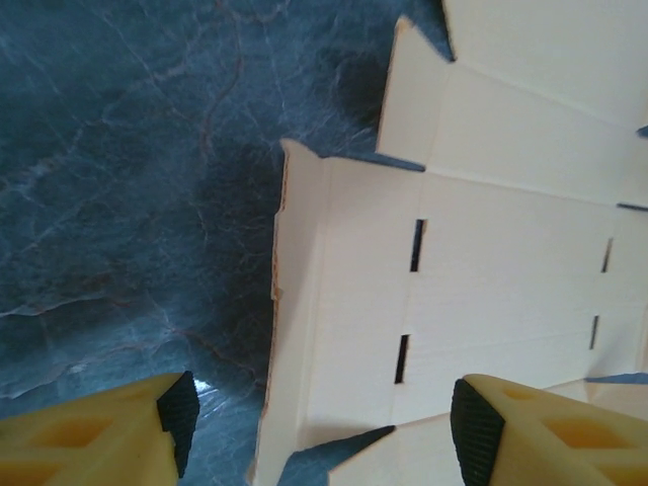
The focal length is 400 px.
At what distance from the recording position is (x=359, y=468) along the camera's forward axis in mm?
137

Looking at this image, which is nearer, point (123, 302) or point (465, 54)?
point (123, 302)

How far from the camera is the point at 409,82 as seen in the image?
0.136 meters

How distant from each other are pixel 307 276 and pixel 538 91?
12.9 centimetres

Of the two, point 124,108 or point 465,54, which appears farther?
point 465,54

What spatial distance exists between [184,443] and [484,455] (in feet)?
0.206

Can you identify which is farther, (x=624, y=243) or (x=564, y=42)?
(x=624, y=243)

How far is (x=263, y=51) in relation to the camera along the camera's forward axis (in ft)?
0.360

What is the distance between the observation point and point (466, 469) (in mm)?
85

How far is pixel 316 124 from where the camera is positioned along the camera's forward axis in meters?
0.123

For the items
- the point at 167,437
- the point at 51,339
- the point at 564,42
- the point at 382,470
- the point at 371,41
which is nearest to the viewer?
the point at 167,437

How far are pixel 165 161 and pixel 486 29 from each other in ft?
0.410

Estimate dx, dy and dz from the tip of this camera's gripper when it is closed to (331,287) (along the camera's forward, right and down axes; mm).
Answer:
(45, 3, -20)

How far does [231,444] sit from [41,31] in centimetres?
12.9

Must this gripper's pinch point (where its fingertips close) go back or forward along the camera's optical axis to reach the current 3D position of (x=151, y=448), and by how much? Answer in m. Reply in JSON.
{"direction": "back", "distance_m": 0.022}

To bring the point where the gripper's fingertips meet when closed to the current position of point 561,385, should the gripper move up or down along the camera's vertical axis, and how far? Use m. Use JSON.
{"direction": "down", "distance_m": 0.045}

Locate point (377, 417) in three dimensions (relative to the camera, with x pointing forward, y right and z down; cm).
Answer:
(15.5, 2.3, 6.8)

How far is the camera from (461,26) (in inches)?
5.53

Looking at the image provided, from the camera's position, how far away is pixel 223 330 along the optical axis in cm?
12.4

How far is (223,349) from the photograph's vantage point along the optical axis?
0.411 ft

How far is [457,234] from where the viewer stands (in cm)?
16.4

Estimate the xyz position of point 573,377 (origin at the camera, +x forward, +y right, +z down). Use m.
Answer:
(0.228, 0.147, 0.077)

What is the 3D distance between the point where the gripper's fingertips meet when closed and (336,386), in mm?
51

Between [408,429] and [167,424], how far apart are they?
0.378 feet

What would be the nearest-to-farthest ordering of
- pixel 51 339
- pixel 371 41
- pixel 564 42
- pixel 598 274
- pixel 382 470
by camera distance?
pixel 51 339, pixel 371 41, pixel 382 470, pixel 564 42, pixel 598 274

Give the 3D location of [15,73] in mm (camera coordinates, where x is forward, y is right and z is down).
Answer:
(86, -66, -37)

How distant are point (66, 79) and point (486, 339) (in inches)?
7.32
